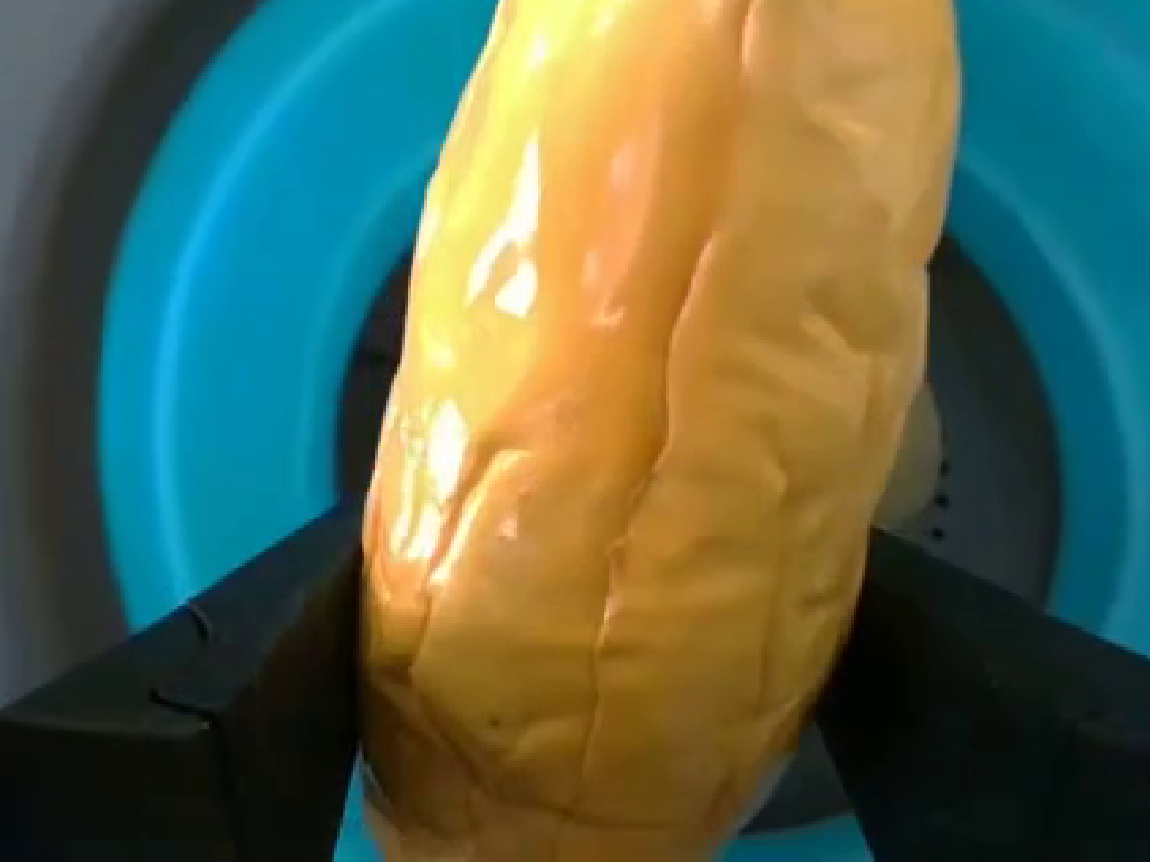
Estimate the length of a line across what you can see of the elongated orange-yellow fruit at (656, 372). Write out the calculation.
Actual size: about 4.3 cm
Opposite edges: (405, 325), (910, 420)
Apparent size = sqrt((910 - 405)^2 + (420 - 325)^2) = 514 px
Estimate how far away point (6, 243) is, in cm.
10.6
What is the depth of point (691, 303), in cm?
6.3
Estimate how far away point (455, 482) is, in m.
0.070
